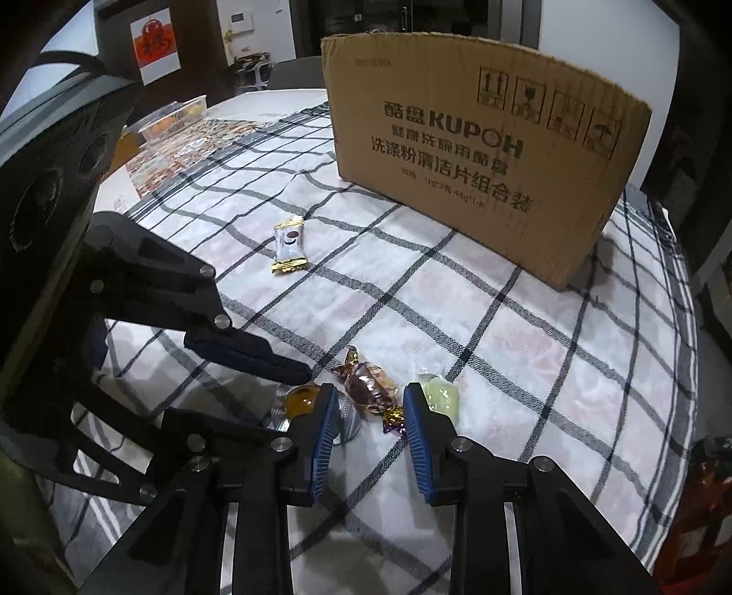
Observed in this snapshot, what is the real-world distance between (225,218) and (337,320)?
7.02 inches

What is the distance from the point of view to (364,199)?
0.804 feet

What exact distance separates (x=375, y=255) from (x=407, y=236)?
0.032 metres

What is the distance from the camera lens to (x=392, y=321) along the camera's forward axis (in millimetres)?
171

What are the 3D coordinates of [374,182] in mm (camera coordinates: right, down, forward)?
(4, -121, 238)

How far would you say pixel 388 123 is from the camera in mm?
175

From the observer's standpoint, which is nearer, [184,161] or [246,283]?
[246,283]

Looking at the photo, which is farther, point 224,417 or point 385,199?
point 385,199

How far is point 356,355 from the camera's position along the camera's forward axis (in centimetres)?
15.3

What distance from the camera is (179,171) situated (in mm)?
361

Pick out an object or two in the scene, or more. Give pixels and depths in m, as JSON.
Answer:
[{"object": "counter", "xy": [526, 357], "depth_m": 0.151}, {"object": "cardboard box", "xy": [480, 151], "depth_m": 0.146}, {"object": "purple foil candy", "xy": [368, 385], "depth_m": 0.133}, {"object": "pale green candy", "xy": [440, 396], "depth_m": 0.133}]

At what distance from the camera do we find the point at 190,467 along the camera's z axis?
6.2 cm

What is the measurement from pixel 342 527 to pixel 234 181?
1.184ft

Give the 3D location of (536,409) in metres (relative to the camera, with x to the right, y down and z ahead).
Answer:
(0.094, 0.053, 0.133)

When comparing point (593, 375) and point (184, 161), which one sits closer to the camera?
point (593, 375)

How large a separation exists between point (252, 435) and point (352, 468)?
56mm

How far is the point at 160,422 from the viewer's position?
5.33 inches

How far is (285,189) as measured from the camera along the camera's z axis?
0.264 metres
